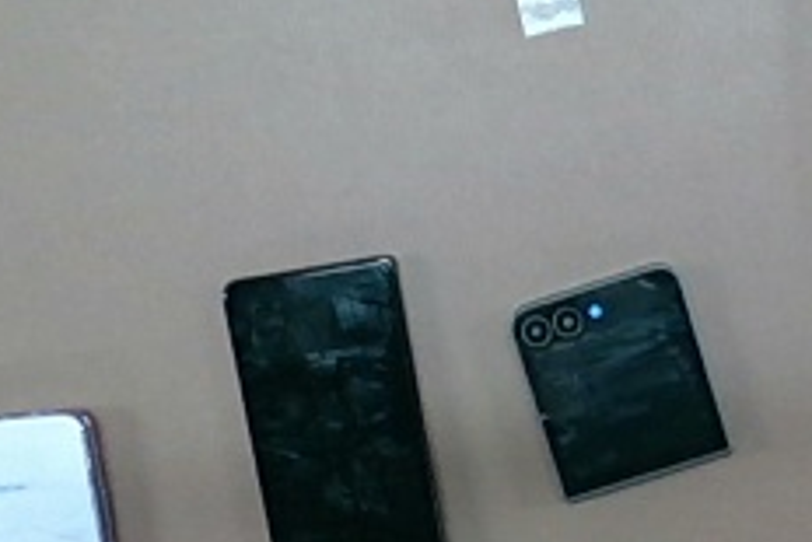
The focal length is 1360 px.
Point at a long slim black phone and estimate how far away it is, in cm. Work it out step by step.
Pixel: (320, 340)
Edge pixels: (256, 467), (425, 437)
Apparent span = √((425 - 256)² + (467 - 437)²) = 172 px
Real span ≈ 7.1 cm
Distance = focal length × real span / apparent span = 1360 × 7.1 / 172 = 56.1 cm
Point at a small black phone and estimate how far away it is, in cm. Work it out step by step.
Pixel: (610, 351)
Edge pixels: (588, 283), (649, 476)
Apparent span = √((649 - 588)² + (476 - 283)²) = 202 px
Real span ≈ 8.4 cm
Distance = focal length × real span / apparent span = 1360 × 8.4 / 202 = 56.6 cm
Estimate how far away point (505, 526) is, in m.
0.578
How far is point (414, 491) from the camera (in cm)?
56.4
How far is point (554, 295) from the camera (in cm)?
55.7
